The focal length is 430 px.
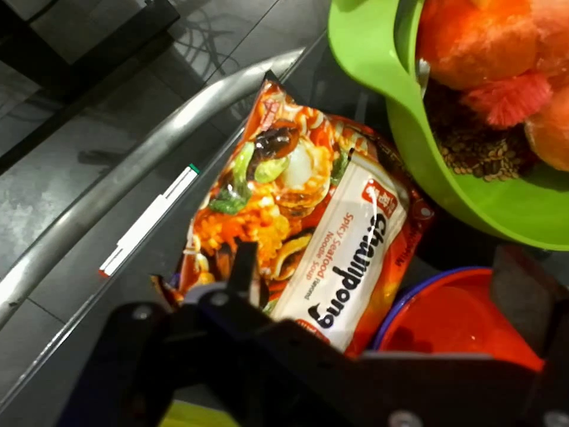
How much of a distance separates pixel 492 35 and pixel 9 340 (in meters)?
1.17

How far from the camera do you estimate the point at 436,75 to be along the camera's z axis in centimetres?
24.2

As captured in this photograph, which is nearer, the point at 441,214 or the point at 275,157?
the point at 275,157

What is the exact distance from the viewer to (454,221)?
30.1 cm

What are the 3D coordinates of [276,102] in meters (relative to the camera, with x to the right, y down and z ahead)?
(-0.004, -0.063, 0.248)

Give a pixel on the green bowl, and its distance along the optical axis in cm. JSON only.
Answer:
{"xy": [558, 222], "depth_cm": 25.8}

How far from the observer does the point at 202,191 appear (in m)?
0.27

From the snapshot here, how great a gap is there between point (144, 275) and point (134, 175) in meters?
0.12

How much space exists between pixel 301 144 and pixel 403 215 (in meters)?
0.08

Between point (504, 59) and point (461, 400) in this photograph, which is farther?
point (504, 59)

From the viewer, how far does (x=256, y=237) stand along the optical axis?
0.24m

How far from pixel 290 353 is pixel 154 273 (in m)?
0.20

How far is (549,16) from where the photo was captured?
0.644 feet

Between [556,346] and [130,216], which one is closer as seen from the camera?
[556,346]

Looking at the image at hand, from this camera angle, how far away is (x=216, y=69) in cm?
105.4

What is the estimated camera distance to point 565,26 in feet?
0.65

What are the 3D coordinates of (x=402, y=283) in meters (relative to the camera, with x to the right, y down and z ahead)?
(0.081, 0.048, 0.295)

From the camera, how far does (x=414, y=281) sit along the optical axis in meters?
0.30
